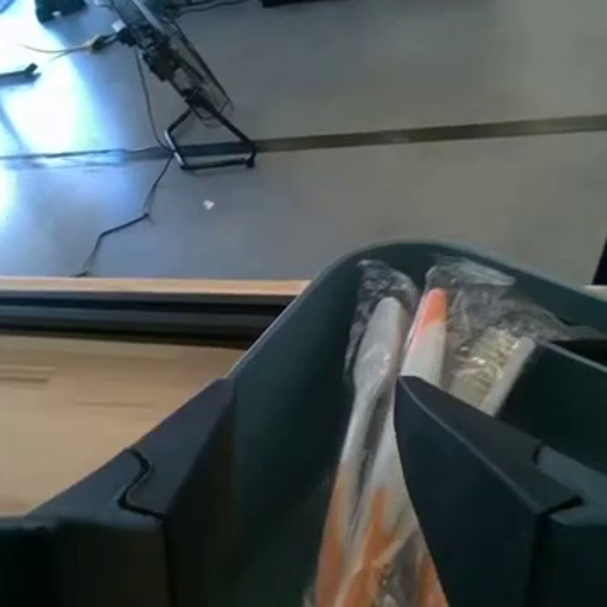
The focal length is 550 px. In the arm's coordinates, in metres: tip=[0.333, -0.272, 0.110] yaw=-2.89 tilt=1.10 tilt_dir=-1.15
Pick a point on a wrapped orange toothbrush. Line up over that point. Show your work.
Wrapped orange toothbrush: at (356, 442)
Going straight down, the gripper lands at: (378, 502)
Offset right in the image ≈ -0.003 m
Offset up in the image ≈ 0.017 m
Image right, in the arm's axes = (cos(yaw), sin(yaw)) = (cos(-2.89), sin(-2.89)) = (-0.969, -0.249)
Image up, in the arm's axes = (-sin(yaw), cos(yaw)) = (0.249, -0.969)
Move = offset right × image right + offset up × image up = -0.003 × (-0.969, -0.249) + 0.017 × (0.249, -0.969) = (0.007, -0.016) m
New position = tip + move = (0.333, -0.272) + (0.007, -0.016) = (0.340, -0.288) m
Length of the move = √(0.007² + (-0.016)²) = 0.017 m
Lined up to begin with (within 0.02 m)? 0.017 < 0.02, so yes
